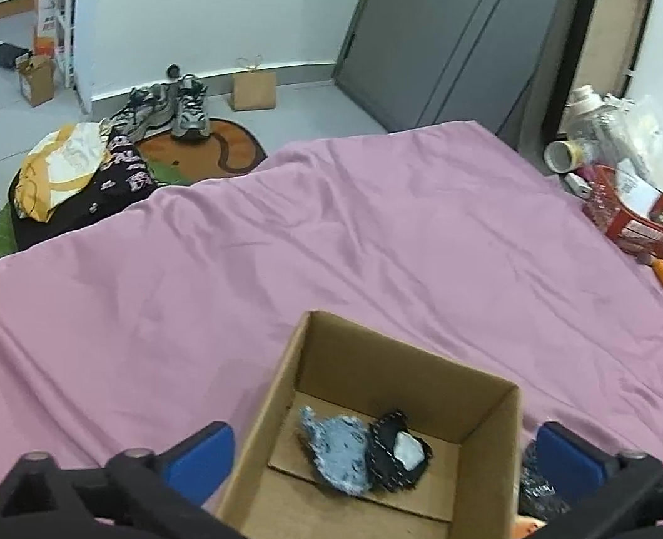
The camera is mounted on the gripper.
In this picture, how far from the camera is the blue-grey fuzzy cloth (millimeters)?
about 290 millimetres
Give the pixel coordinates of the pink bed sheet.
(329, 248)
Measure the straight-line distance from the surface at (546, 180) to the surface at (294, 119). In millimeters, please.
about 972 millimetres
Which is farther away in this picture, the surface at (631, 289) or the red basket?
the red basket
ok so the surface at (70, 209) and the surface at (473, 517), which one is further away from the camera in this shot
the surface at (70, 209)
